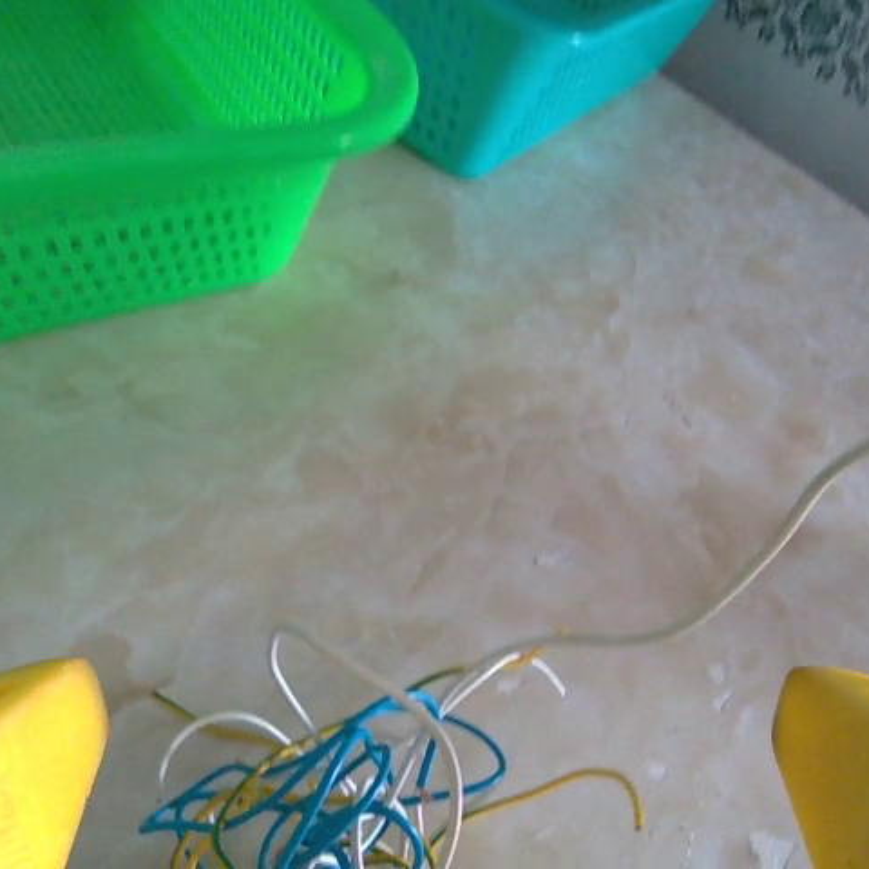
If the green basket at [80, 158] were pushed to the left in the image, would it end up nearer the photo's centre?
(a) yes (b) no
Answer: b
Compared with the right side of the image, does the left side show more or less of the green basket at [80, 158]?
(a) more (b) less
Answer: a
